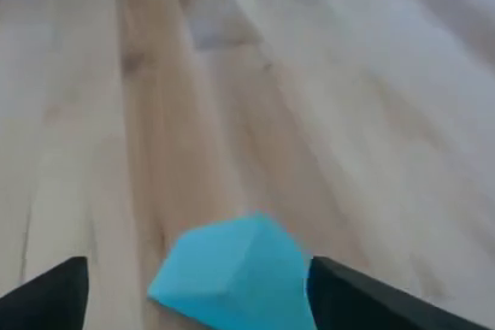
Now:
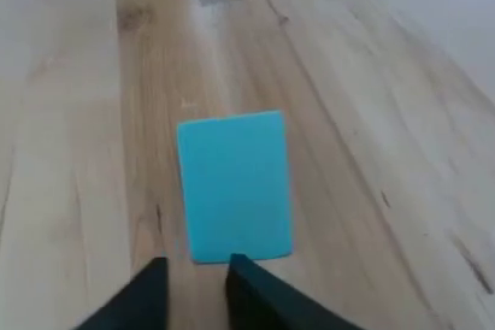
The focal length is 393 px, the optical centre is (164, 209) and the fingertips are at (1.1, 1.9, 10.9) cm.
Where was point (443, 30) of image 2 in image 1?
[407, 79]
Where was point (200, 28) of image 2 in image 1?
[196, 72]
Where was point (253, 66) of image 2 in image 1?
[243, 107]
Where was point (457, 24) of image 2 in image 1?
[418, 75]
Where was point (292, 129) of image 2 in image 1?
[279, 163]
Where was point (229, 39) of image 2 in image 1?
[221, 82]
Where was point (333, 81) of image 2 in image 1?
[313, 121]
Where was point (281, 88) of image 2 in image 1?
[268, 126]
